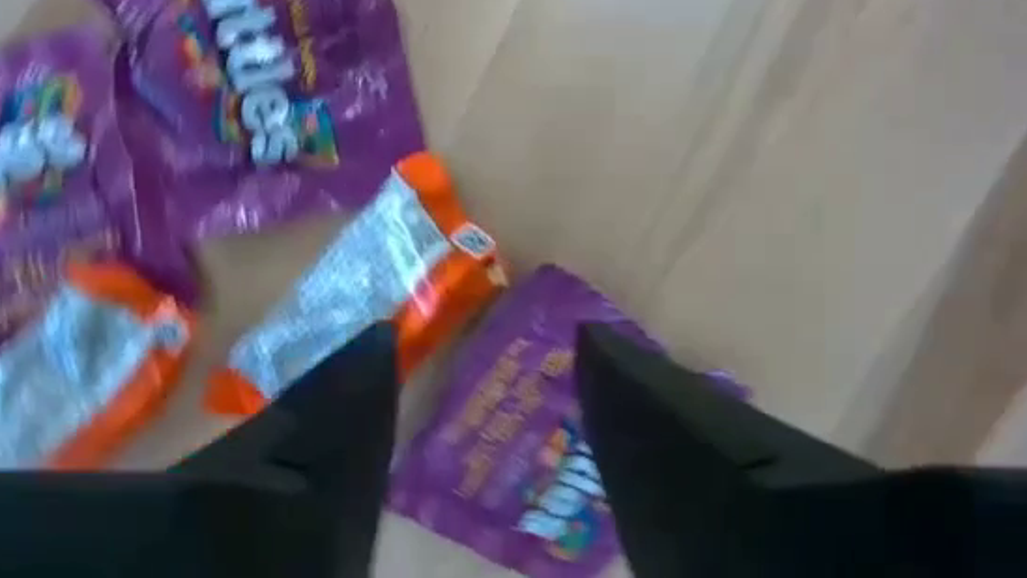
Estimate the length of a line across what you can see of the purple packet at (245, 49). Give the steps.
Actual span ~ 6.3 cm
Endpoints: (132, 73), (398, 19)
Span in pixels = sqrt((398 - 132)**2 + (73 - 19)**2) = 271 px
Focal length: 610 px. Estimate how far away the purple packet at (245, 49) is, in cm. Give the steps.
Depth = focal length * actual span / span in pixels = 610 * 6.3 / 271 = 14.2 cm
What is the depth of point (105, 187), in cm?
14.7
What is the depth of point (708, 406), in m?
0.072
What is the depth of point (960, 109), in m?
0.159
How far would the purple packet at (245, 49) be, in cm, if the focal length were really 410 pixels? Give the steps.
Depth = focal length * actual span / span in pixels = 410 * 6.3 / 271 = 9.5 cm
